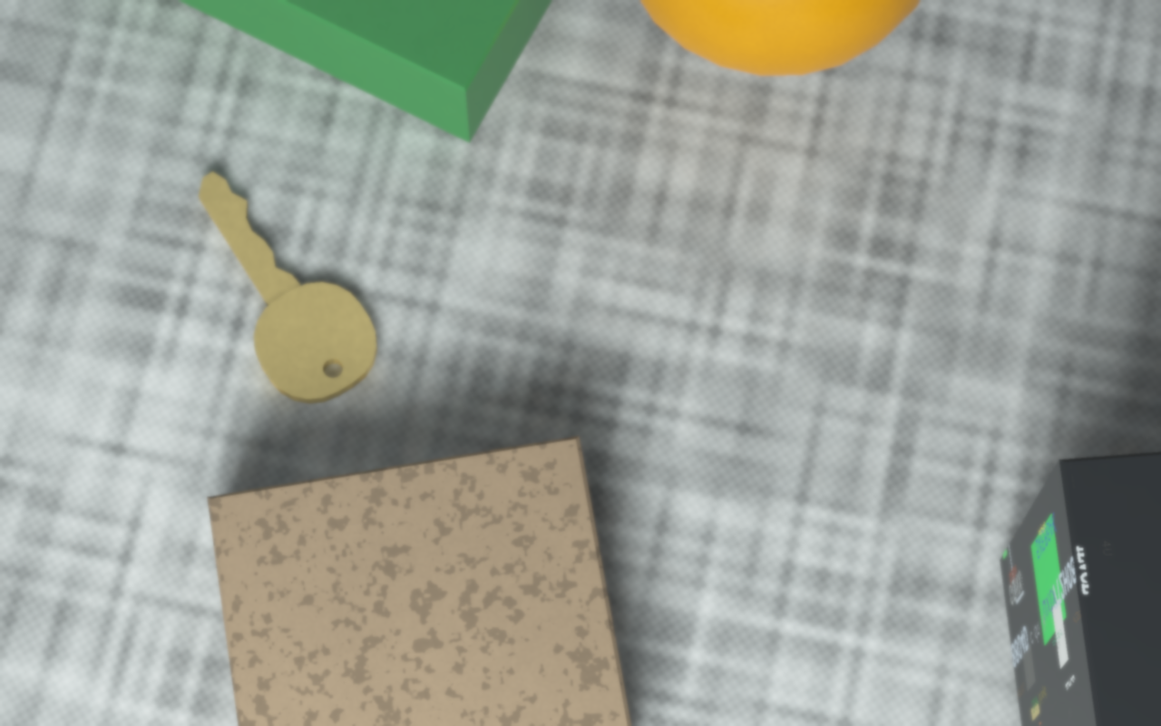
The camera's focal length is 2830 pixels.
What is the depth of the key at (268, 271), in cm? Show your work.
Actual size ~ 5.5 cm
Edges: (207, 175), (347, 392)
Apparent size = sqrt((347 - 207)**2 + (392 - 175)**2) = 258 px
Depth = focal length * actual size / apparent size = 2830 * 5.5 / 258 = 60.3 cm
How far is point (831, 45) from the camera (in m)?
0.549
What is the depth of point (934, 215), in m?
0.576
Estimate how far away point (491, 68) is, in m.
0.566
